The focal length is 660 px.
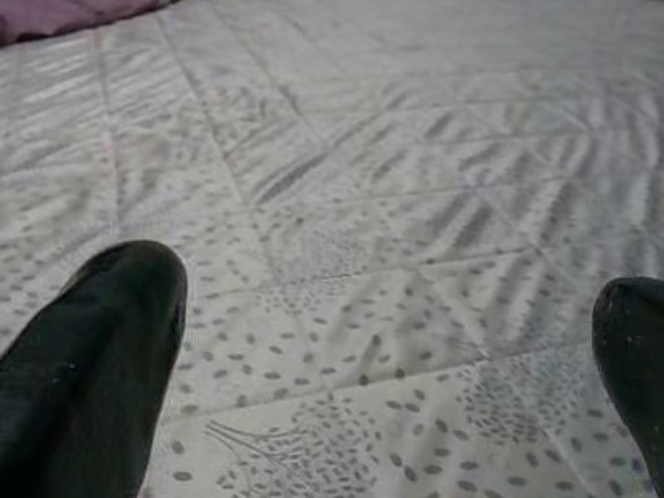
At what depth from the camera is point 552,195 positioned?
0.56m

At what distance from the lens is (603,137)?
0.67 m

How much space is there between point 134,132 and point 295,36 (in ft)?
1.25

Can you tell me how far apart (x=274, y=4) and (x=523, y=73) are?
0.47 meters

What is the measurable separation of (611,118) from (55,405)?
2.465ft

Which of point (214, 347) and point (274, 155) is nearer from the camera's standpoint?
point (214, 347)

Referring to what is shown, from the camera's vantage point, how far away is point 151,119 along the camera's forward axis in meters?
0.67

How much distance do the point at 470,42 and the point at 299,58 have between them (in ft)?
0.86

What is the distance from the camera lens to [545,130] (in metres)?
0.68

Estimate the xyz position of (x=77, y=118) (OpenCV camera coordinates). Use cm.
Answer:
(-26.1, -13.5, 67.4)

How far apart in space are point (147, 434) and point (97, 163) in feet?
1.77

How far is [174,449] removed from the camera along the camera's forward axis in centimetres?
32.2

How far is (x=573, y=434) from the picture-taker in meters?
0.33

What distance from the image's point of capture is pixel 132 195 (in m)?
0.54

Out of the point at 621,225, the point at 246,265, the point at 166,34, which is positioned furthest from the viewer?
the point at 166,34

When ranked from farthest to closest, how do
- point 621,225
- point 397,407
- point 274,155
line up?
point 274,155 > point 621,225 > point 397,407

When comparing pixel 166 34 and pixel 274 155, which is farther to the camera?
pixel 166 34

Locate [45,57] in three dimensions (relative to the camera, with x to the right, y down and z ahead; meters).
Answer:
(-0.367, -0.247, 0.841)

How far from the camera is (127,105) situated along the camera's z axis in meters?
0.71

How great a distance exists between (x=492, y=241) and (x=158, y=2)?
2.640ft

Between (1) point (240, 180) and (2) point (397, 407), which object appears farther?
(1) point (240, 180)

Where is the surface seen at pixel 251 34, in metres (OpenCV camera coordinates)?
(-0.117, -0.311, 0.943)

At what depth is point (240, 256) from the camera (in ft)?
1.53
